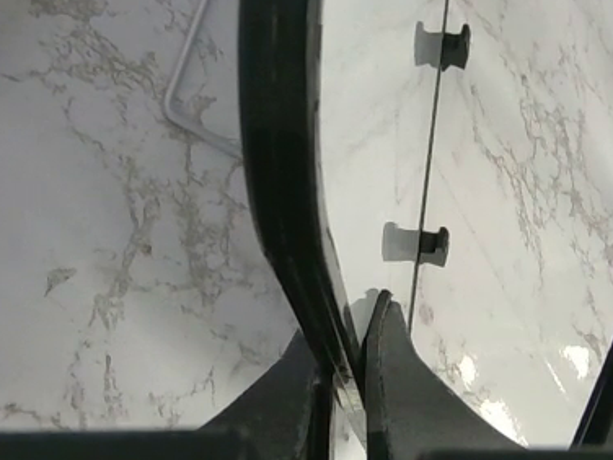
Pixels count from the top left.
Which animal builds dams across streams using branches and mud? The beaver
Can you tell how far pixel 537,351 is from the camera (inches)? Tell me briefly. 17.6 inches.
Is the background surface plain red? No, it is a pale marble pattern with grey-brown veins.
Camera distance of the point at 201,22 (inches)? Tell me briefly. The depth is 12.4 inches.
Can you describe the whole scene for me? A pale marble-patterned surface with grey-brown veins fills the background, and a long, curved black piece runs down from the top to dark gripper parts at the bottom. On the right, two small dark spool-shaped pieces sit along a thin dark line, and a thin grey bent rod lies at the upper left. Bright light reflects off the surface at the lower right.
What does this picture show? It shows a close view of a curved black piece and dark gripper parts over a marble-patterned surface, with two small dark pieces along a thin line and a bent grey rod nearby.
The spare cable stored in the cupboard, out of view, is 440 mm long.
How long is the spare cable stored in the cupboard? The spare cable is 440 mm long.
